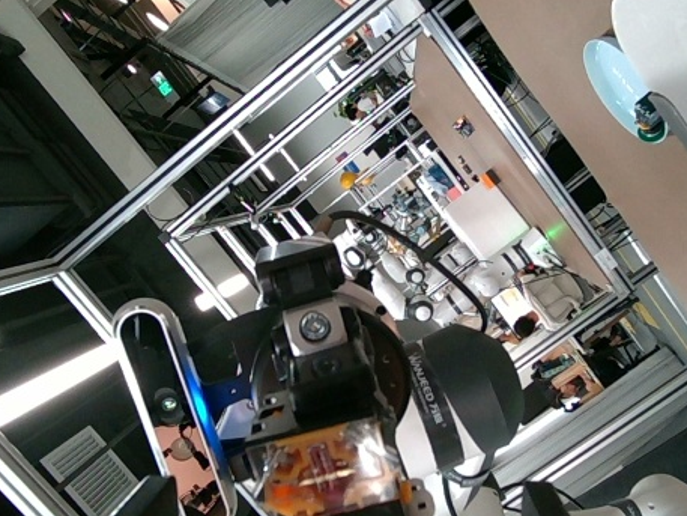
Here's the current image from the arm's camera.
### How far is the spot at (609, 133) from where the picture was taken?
Roughly 104.7 cm

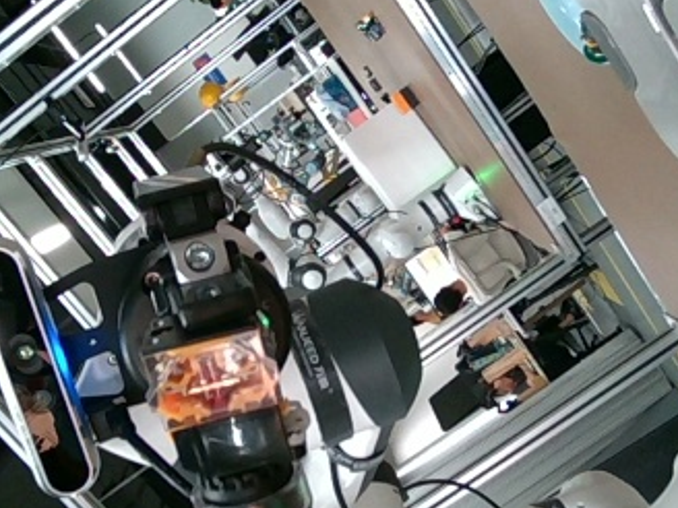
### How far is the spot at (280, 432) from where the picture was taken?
Roughly 21.8 cm

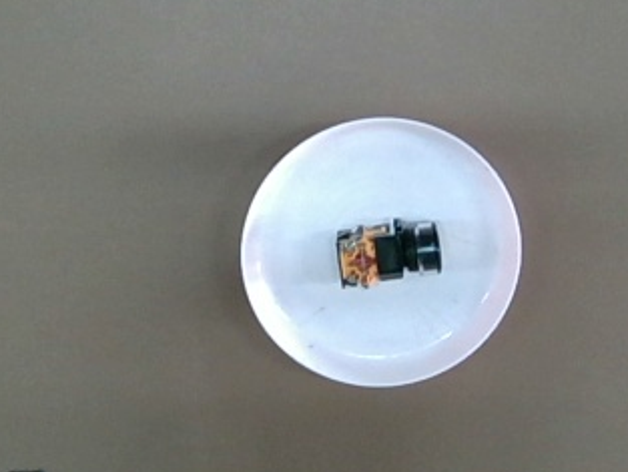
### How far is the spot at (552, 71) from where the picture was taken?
Roughly 49.9 cm

